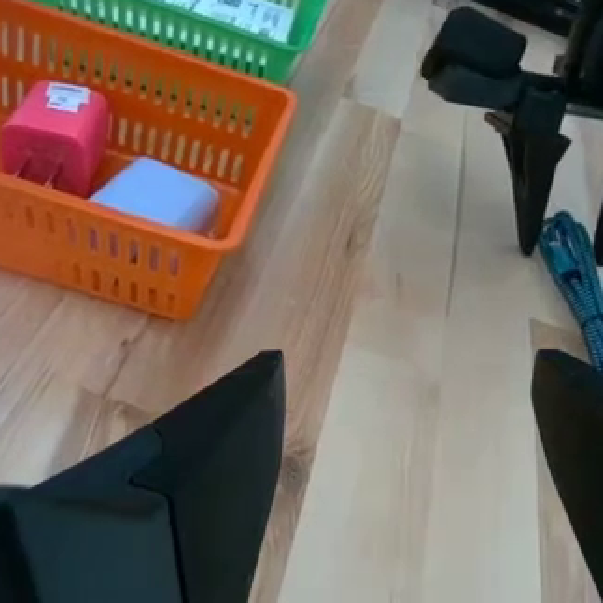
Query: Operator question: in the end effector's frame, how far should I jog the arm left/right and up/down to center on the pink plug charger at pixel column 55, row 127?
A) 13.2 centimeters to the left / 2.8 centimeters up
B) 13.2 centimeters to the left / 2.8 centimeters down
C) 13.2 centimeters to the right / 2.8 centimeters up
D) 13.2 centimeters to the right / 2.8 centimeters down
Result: A) 13.2 centimeters to the left / 2.8 centimeters up
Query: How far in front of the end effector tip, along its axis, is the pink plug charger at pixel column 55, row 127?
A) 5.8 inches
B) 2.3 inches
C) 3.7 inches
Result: A) 5.8 inches
